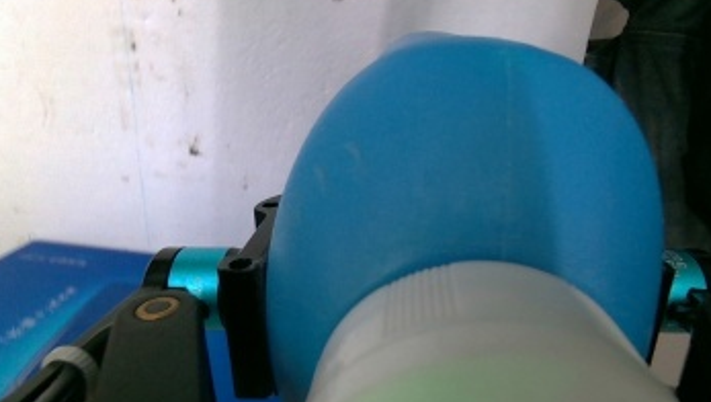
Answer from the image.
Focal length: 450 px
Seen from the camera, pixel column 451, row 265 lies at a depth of 7.6 centimetres.
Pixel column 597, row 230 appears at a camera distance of 7.7 centimetres.
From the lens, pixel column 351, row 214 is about 8.2 centimetres away.
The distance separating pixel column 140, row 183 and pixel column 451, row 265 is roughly 31.5 centimetres.
